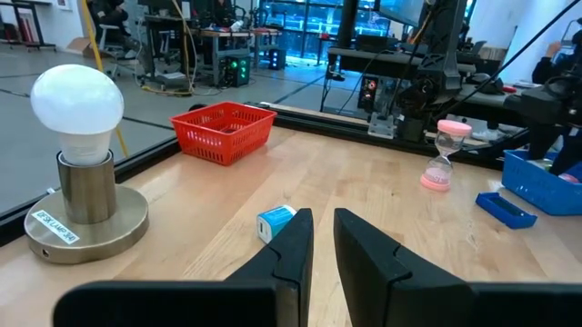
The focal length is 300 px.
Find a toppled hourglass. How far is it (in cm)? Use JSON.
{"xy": [453, 130], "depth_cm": 40.3}
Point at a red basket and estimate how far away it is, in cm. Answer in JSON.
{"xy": [219, 143], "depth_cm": 42.1}
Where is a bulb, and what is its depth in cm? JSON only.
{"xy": [75, 95], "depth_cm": 20.7}
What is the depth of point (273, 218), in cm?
28.5
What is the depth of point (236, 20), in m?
4.08
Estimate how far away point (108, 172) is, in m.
0.25
